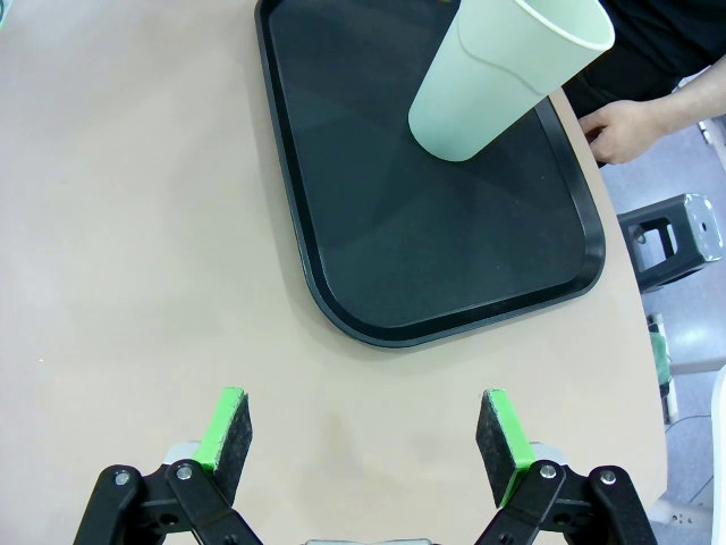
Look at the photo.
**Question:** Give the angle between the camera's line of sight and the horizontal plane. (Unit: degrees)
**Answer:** 71 degrees

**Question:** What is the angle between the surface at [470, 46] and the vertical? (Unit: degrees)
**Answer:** 5 degrees

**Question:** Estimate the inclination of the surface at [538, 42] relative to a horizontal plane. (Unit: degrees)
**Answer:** 85 degrees

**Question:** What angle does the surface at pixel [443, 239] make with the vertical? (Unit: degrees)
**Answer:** 89 degrees

